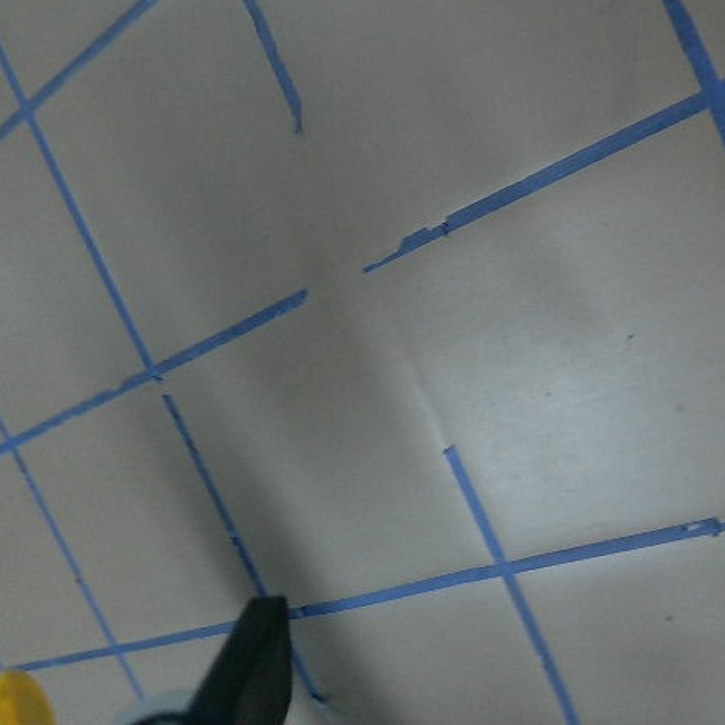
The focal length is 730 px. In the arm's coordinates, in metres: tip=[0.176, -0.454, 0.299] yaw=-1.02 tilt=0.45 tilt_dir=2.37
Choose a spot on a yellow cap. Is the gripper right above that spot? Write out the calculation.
Yellow cap: pixel (16, 697)
Spot straight below the gripper: (696, 337)
Gap right in the picture ≈ -0.227 m
Gap up in the picture ≈ -0.111 m
Picture right, in the arm's axes = (cos(yaw), sin(yaw)) = (cos(-1.02), sin(-1.02)) = (0.523, -0.852)
Picture up, in the arm's axes = (-sin(yaw), cos(yaw)) = (0.852, 0.523)
Move = gap right × picture right + gap up × picture up = -0.227 × (0.523, -0.852) + (-0.111) × (0.852, 0.523) = (-0.213, 0.135) m
Goal = tip + move = (0.176, -0.454) + (-0.213, 0.135) = (-0.037, -0.319) m
Distance to move = √((-0.213)² + 0.135²) = 0.252 m
Lined up (within 0.02 m)? 0.252 ≥ 0.02, so no
